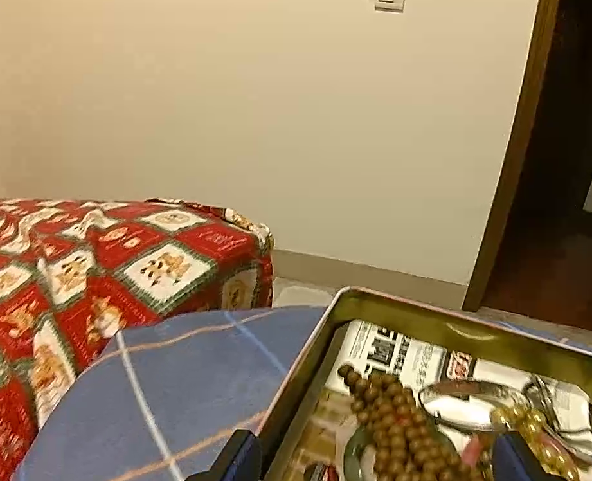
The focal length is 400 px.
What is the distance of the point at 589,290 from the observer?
158.7 cm

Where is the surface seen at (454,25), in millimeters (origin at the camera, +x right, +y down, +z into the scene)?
(431, -693, 1026)

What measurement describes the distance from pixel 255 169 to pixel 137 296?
3.627ft

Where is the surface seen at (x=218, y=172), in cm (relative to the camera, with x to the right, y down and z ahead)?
(-29.1, -26.2, 145.3)

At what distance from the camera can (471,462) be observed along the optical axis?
0.171m

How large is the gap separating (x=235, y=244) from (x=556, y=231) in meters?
2.552

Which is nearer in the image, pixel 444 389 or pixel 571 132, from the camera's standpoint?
pixel 444 389

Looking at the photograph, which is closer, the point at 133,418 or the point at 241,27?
the point at 133,418

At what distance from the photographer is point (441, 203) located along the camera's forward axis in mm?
1267

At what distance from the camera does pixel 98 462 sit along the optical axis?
17.6 centimetres

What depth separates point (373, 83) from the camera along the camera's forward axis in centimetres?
117.9

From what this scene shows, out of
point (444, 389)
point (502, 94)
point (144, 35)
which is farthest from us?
point (144, 35)

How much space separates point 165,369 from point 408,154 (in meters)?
1.146

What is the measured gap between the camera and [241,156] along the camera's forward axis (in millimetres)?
1405

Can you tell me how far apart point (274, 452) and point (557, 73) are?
298.9cm

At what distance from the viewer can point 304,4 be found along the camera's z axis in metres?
1.135

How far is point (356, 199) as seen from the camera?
135.1 cm

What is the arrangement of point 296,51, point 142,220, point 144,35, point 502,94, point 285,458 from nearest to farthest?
point 285,458, point 142,220, point 502,94, point 296,51, point 144,35

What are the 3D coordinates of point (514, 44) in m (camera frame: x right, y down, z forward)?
(0.613, -0.653, 0.984)

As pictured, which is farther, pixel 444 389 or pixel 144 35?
pixel 144 35

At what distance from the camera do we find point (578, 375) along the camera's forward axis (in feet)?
0.685

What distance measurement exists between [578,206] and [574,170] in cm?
29.9

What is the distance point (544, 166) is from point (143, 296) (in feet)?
9.564
